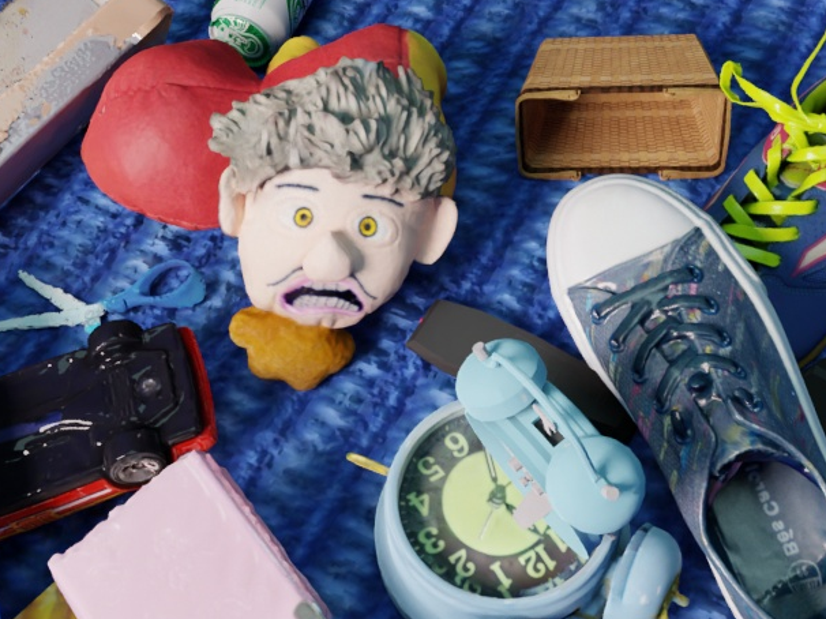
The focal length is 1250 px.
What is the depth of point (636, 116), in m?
0.672
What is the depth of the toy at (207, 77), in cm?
71.7
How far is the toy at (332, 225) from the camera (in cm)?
63.0
